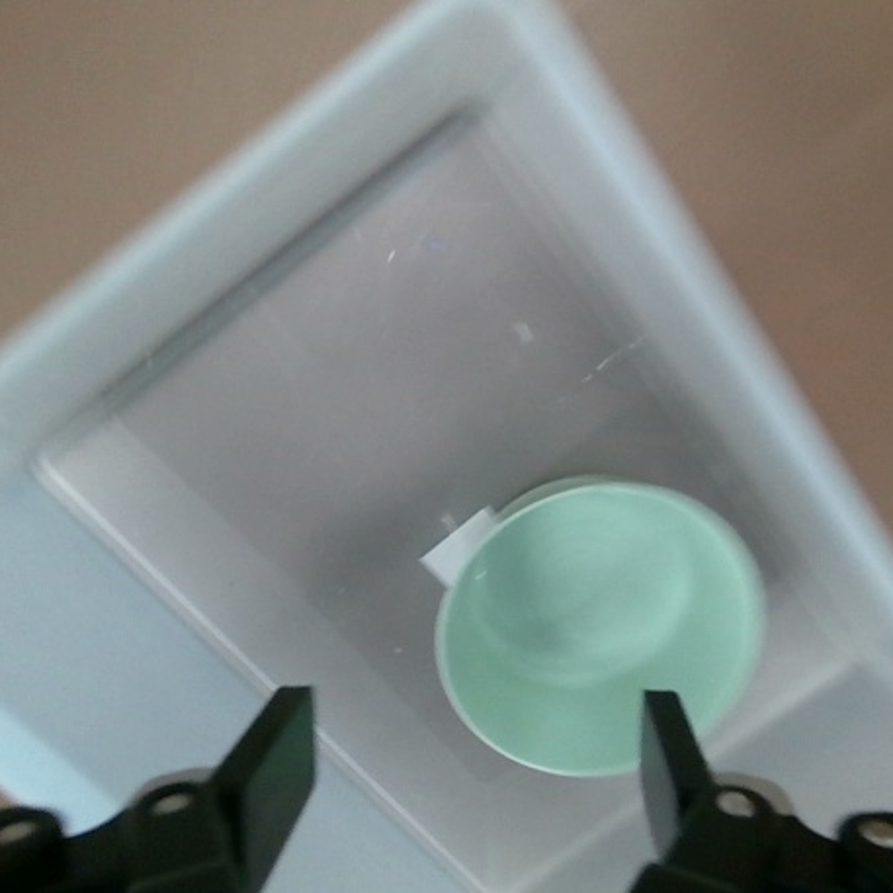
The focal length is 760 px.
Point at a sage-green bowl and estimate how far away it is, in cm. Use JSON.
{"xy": [598, 624], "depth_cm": 32.2}
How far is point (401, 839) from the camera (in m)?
0.342
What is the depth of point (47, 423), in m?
0.263
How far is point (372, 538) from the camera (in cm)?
30.5
